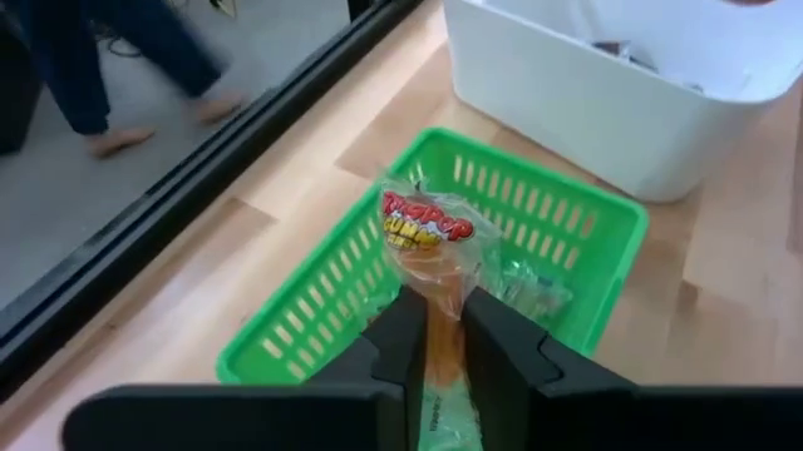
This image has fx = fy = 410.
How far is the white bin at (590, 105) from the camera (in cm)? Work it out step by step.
True span ≈ 17.5 cm
Edge pixels: (463, 100), (776, 100)
Apparent span = 776 - 463 = 313 px
Depth = focal length · true span / apparent span = 410 · 17.5 / 313 = 22.9 cm
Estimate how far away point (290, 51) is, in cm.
192.7
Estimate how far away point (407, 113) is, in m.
0.30
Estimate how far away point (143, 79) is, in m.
1.91
